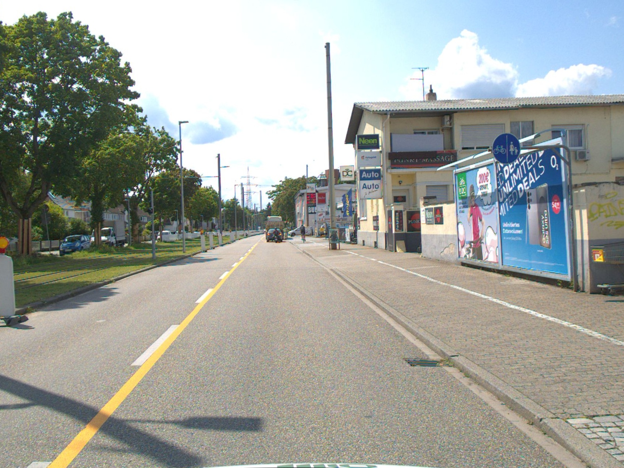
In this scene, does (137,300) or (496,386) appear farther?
(137,300)

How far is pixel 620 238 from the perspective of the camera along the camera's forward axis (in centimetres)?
1255

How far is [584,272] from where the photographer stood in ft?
42.0

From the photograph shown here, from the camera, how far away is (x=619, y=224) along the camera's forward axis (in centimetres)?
1259

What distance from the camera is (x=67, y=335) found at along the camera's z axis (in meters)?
9.54

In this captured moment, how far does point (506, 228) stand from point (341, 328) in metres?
8.19

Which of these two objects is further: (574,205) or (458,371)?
(574,205)

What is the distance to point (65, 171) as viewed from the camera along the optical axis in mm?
36090

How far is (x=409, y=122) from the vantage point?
3542cm

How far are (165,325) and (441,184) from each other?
2659 centimetres

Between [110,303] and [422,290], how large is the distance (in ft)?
22.9

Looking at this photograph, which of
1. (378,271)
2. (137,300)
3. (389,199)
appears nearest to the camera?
(137,300)

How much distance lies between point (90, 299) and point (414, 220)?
65.3 feet

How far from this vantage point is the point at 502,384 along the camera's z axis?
241 inches

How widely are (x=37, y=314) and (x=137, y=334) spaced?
4696 millimetres

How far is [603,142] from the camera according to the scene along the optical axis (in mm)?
36141

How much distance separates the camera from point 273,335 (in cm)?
910

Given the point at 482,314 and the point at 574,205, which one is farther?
the point at 574,205

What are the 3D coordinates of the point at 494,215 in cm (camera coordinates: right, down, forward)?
(496, -47, 1731)

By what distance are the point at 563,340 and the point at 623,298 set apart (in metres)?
3.85

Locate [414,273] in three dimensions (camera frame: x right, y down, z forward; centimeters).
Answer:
(302, 111, 1864)

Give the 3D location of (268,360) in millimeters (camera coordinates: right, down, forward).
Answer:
(-516, 1419, 7420)

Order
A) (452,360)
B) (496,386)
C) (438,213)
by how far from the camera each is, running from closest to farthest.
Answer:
(496,386) → (452,360) → (438,213)
